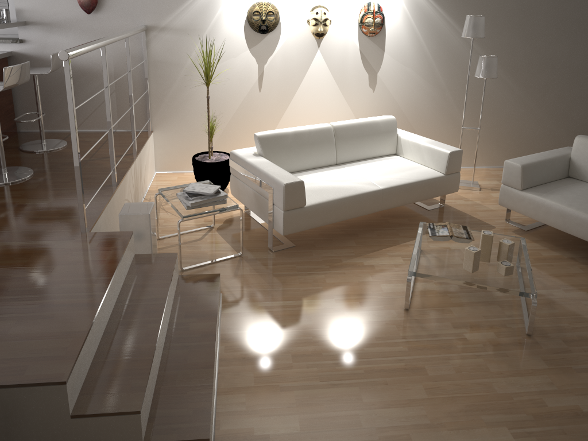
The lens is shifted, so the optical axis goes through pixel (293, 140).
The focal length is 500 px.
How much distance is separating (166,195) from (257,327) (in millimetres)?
1249

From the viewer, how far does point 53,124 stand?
5.00 meters

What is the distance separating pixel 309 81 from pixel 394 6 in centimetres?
113

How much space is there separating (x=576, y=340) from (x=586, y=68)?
362 centimetres

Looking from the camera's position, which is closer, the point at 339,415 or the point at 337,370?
the point at 339,415

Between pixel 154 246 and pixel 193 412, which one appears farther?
pixel 154 246

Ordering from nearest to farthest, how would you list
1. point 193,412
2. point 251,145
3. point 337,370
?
point 193,412, point 337,370, point 251,145

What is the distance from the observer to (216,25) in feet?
16.1

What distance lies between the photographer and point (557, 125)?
558 cm

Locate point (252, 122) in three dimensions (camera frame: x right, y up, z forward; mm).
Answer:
(-425, 187, 5202)

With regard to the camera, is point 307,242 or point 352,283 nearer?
point 352,283

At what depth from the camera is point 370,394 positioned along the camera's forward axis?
2366mm

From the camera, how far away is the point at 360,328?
284cm

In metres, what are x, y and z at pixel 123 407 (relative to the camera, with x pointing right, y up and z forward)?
(-0.64, -1.00, 1.88)

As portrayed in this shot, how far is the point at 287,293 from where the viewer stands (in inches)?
124

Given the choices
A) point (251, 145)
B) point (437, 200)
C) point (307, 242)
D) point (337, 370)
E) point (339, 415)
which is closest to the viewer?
point (339, 415)

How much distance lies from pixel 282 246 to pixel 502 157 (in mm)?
3110

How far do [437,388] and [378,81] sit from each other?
3.35 m

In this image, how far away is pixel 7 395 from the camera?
5.87ft

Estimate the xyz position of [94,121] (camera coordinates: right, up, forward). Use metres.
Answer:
(-2.00, 0.19, 5.03)

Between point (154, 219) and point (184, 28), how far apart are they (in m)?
2.25

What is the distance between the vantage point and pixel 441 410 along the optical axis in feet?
7.50

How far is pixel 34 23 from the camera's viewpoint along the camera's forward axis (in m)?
4.72
